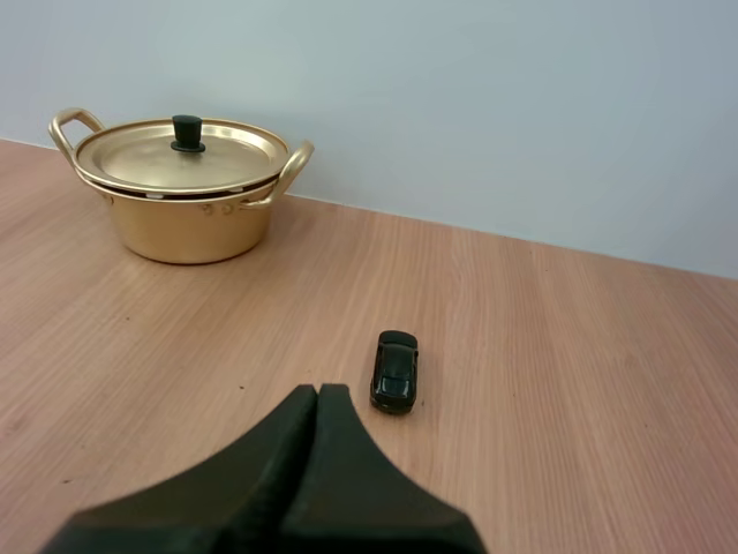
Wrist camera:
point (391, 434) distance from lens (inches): 10.2
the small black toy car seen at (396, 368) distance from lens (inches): 10.9
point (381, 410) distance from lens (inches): 10.7
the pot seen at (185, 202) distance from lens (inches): 12.5
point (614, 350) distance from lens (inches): 13.7
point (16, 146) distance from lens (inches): 20.1
